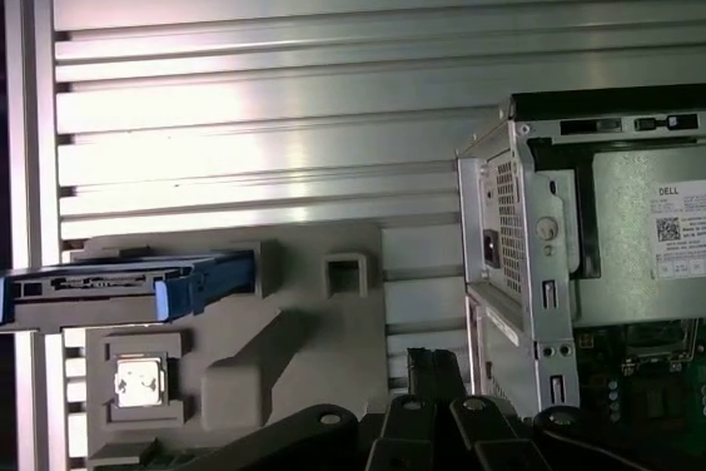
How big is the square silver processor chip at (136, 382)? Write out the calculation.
Real size ≈ 3.4 cm
Edges: (114, 382), (164, 382)
Size in pixels = 164 − 114 = 50 px
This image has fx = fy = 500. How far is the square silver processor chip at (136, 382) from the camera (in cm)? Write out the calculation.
Distance from the camera = focal length × real size ÷ size in pixels = 500 × 3.4 ÷ 50 = 34.0 cm
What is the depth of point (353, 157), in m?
0.376
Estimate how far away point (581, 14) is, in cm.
38.7
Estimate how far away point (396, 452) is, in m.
0.089
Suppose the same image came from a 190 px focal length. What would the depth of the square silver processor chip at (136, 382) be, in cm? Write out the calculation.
Distance from the camera = focal length × real size ÷ size in pixels = 190 × 3.4 ÷ 50 = 12.9 cm
